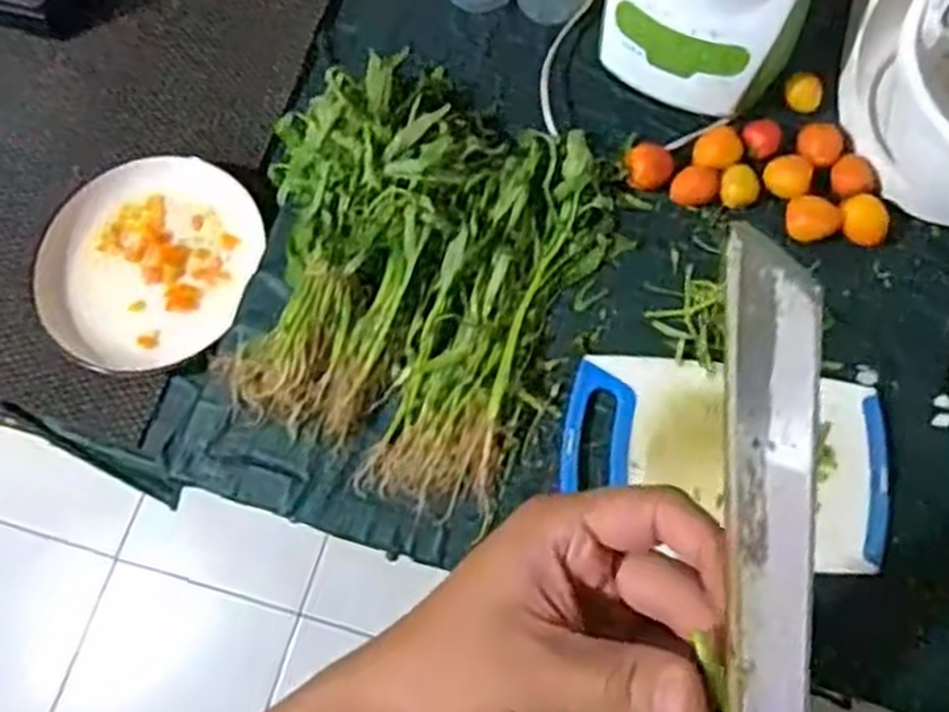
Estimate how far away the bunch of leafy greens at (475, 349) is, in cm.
68.7
